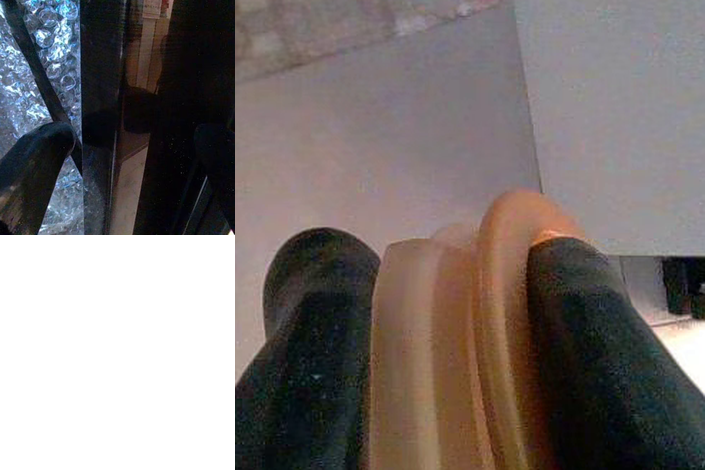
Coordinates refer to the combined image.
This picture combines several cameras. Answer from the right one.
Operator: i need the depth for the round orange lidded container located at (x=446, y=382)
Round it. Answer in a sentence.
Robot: I'd estimate 7 cm.
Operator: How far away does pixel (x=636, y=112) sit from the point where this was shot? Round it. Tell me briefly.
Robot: Maybe 47 cm.
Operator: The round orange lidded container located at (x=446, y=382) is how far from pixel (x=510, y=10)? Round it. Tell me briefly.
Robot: Around 67 cm, point to point.
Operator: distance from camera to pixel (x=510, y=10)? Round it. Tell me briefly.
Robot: Maybe 68 cm.
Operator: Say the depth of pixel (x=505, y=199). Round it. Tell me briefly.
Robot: Looks like 10 cm.
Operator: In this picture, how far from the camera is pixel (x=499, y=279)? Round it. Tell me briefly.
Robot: 8 cm, roughly.
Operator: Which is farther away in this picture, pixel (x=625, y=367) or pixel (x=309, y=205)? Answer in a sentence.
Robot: The farther one is pixel (x=309, y=205).
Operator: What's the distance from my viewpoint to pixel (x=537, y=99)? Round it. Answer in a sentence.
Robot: That's 66 cm.
